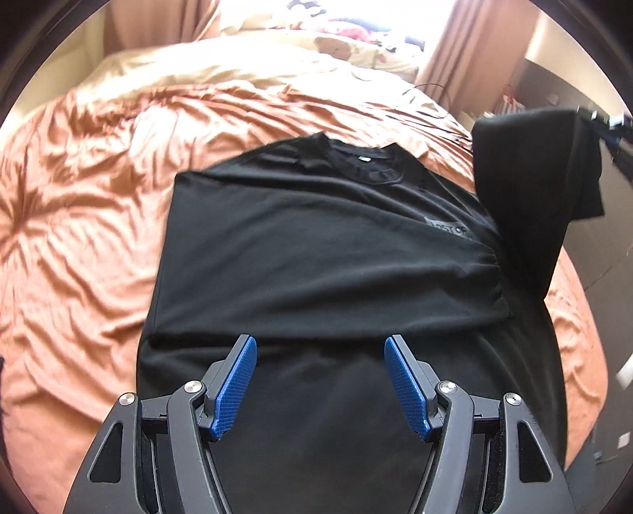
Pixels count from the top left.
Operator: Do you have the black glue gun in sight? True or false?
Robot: false
Operator: How far away does the black long-sleeved sweater at (317,253) sit from the point where this was shot? Give it in cm.
Robot: ~26.5 centimeters
